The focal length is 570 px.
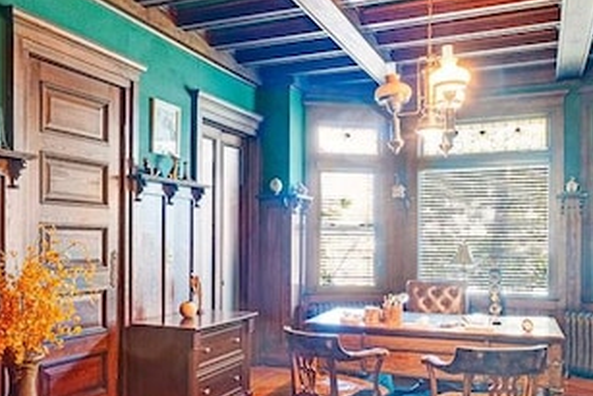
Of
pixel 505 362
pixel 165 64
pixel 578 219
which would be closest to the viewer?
pixel 505 362

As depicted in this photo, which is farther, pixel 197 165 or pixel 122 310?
pixel 197 165

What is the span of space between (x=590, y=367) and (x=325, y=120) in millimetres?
3803

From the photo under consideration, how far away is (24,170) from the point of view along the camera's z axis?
3.54 m

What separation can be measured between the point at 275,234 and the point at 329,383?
299cm

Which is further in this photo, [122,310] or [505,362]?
[122,310]

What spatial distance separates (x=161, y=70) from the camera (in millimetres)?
4887

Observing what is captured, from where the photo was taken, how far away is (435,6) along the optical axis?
4.68m

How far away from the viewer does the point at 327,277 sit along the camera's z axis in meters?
6.51

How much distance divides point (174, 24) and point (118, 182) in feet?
5.10

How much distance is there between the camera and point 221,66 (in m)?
5.72

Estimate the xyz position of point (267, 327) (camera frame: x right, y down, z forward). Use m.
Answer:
(-0.32, 1.44, 6.20)

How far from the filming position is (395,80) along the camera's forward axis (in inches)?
143

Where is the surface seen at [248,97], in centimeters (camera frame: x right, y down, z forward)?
(-51, -102, 627)

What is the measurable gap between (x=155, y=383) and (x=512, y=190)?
424 cm

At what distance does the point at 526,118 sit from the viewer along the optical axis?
20.6 feet

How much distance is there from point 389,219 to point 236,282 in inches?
74.2

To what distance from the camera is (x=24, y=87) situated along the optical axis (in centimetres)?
357

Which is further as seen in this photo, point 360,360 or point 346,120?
point 346,120

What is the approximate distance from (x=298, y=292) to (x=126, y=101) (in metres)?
2.88

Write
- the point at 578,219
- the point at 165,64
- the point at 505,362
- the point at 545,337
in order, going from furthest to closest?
1. the point at 578,219
2. the point at 165,64
3. the point at 545,337
4. the point at 505,362

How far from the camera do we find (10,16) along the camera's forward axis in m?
3.52

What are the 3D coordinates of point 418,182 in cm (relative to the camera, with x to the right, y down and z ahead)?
(138, -15, 659)
